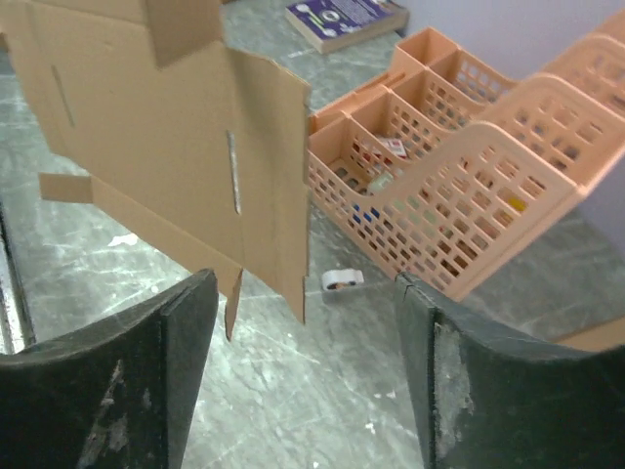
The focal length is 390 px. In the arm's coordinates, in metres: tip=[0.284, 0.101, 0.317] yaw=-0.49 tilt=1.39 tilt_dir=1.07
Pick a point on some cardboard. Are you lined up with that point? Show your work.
Cardboard: at (183, 124)
Spot straight below the gripper: (305, 316)
Error right in the picture ≈ -0.071 m
Error up in the picture ≈ 0.096 m
Picture right, in the arm's axes = (cos(yaw), sin(yaw)) = (cos(-0.49), sin(-0.49)) = (0.882, -0.471)
Picture up, in the arm's axes = (-sin(yaw), cos(yaw)) = (0.471, 0.882)
Move = error right · picture right + error up · picture up = -0.071 · (0.882, -0.471) + 0.096 · (0.471, 0.882) = (-0.017, 0.118) m
New position = tip + move = (0.284, 0.101) + (-0.017, 0.118) = (0.267, 0.219) m
Length of the move = √((-0.017)² + 0.118²) = 0.119 m
Lined up (within 0.02 m)? 0.119 ≥ 0.02, so no
